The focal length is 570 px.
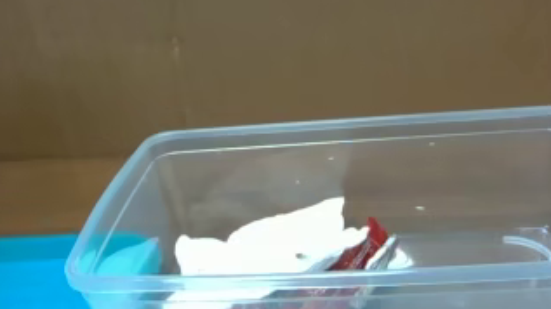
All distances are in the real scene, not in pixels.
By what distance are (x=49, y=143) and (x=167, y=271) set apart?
1.071 feet

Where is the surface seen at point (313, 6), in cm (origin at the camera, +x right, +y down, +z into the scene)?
(3.8, -14.8, 56.9)

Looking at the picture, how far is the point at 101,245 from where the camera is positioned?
0.312m

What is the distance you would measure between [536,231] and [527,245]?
16mm

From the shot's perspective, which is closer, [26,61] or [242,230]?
[242,230]

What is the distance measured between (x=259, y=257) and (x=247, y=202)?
0.189ft

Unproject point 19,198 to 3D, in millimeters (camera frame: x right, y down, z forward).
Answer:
(-266, 46, 581)

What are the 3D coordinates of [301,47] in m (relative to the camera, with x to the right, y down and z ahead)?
(0.027, -0.111, 0.589)

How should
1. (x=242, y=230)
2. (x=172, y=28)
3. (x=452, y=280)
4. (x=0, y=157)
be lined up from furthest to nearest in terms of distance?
(x=0, y=157) > (x=172, y=28) > (x=242, y=230) > (x=452, y=280)

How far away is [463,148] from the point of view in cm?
41.2

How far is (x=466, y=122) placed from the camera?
40.5 cm

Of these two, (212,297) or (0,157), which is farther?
(0,157)

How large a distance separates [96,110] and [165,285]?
0.416 meters

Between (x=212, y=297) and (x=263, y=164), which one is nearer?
(x=212, y=297)

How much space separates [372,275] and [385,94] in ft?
1.224

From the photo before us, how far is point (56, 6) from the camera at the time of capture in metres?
0.588

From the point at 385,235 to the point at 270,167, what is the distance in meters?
0.100

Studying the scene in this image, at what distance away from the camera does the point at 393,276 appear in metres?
0.259

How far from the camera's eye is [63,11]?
0.589 m

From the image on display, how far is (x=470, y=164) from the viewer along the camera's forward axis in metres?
0.417

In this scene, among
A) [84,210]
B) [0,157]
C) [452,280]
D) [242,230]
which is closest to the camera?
[452,280]

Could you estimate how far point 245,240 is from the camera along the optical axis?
0.413 meters

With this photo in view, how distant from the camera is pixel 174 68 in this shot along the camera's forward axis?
0.610 meters
